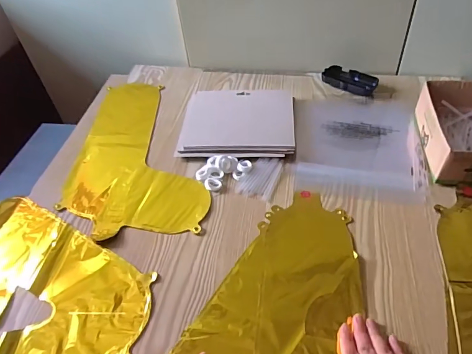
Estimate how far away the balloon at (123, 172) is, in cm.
67.4
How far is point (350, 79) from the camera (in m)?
0.736
